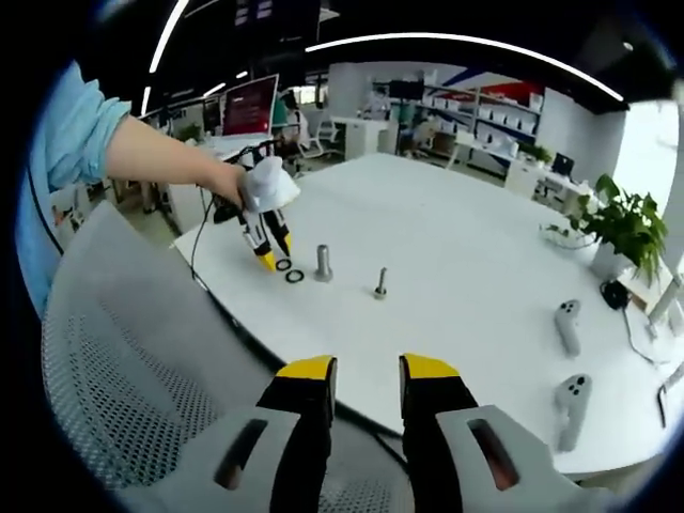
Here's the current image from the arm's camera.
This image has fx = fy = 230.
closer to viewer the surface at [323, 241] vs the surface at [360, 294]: the surface at [360, 294]
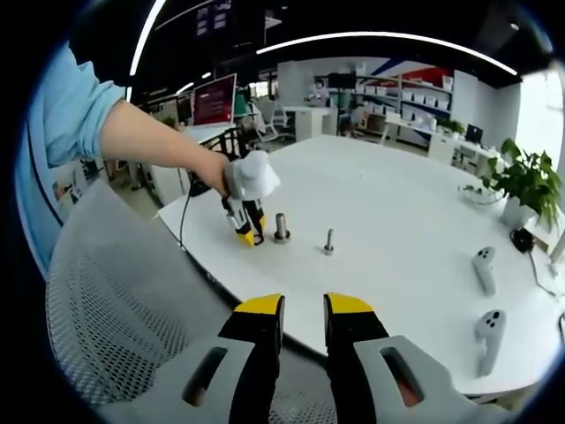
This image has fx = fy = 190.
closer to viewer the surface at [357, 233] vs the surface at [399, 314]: the surface at [399, 314]
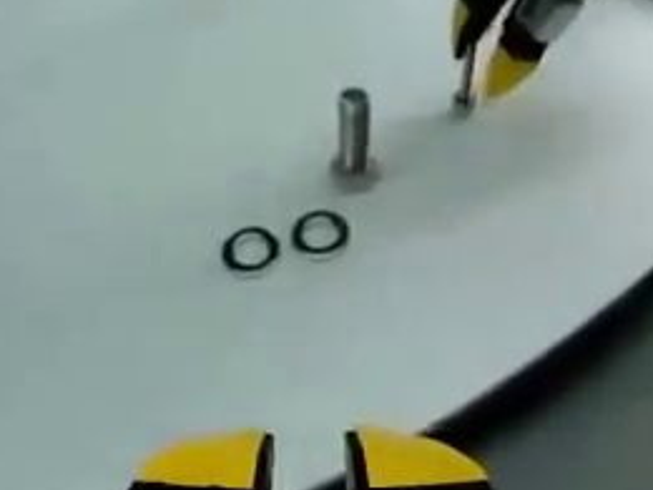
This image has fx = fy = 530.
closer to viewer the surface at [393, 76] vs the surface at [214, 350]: the surface at [214, 350]
